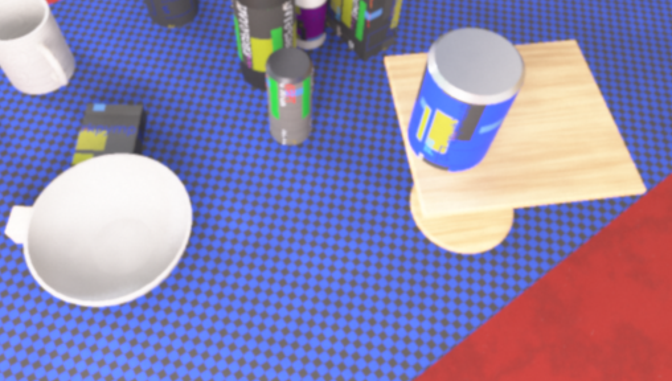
<question>Has the surface at (454, 201) got more than 120 centimetres of space between it and the camera? Answer in JSON.</question>
<answer>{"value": false}</answer>
<question>What is the Euclidean distance between the surface at (1, 60) and the mug at (31, 49)? Report lengths in centimeters. Answer in JSON.</question>
<answer>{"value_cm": 4.4}</answer>
<question>Depth to the mug at (31, 49), please. Report lengths in centimeters. Answer in JSON.</question>
<answer>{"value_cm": 69.9}</answer>
<question>What's the range from the camera to the surface at (282, 19)? Report lengths in centimeters. Answer in JSON.</question>
<answer>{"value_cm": 68.0}</answer>
<question>which is deeper the surface at (99, 188) or the surface at (327, 91)
Answer in JSON.</question>
<answer>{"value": "surface at (327, 91)"}</answer>
